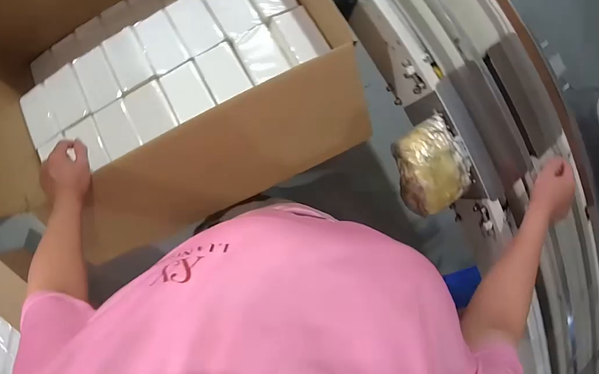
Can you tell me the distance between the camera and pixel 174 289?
232 millimetres

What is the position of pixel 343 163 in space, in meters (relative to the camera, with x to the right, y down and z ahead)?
(0.141, -0.073, 1.127)

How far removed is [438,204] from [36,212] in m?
0.67

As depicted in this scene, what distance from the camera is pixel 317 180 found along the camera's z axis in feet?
3.79

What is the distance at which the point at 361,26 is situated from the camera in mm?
600

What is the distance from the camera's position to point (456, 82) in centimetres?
53.2

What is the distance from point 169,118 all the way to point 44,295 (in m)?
0.38

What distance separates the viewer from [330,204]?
1.15 m

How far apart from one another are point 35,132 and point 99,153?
6.65 inches

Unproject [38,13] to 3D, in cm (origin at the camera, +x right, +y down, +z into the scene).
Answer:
(-47.6, -31.9, 46.9)

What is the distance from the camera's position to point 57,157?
431mm

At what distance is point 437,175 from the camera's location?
0.52 metres

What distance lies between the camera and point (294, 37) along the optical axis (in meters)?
0.59

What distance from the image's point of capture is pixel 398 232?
1197 mm

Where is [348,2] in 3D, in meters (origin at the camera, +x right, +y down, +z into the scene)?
(0.098, -0.321, 0.566)
